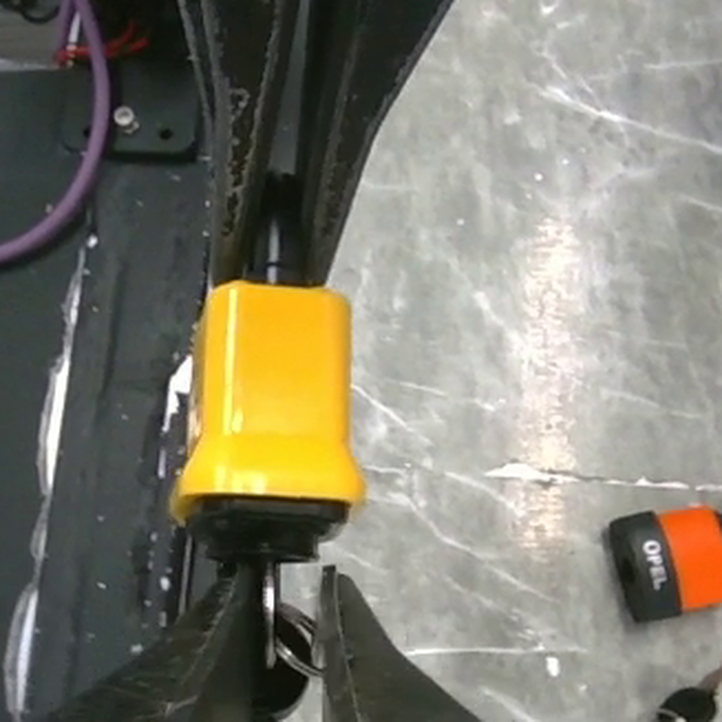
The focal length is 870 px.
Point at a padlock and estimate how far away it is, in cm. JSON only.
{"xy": [676, 568], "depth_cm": 36.0}
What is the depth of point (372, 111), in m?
0.125
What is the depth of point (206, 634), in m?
0.112
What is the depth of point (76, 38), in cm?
44.8
